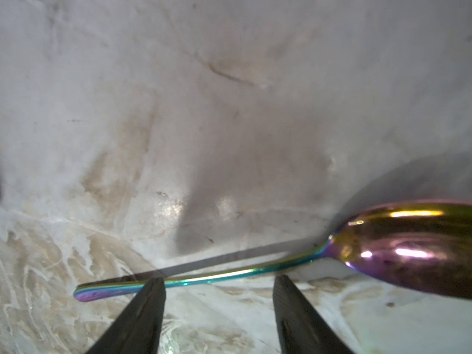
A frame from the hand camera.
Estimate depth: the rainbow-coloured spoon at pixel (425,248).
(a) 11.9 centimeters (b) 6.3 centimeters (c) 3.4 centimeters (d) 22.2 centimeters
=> b
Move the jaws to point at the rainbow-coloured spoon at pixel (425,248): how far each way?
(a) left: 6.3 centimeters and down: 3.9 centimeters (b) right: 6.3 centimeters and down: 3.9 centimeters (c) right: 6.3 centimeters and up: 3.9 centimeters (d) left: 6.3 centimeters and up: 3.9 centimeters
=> c
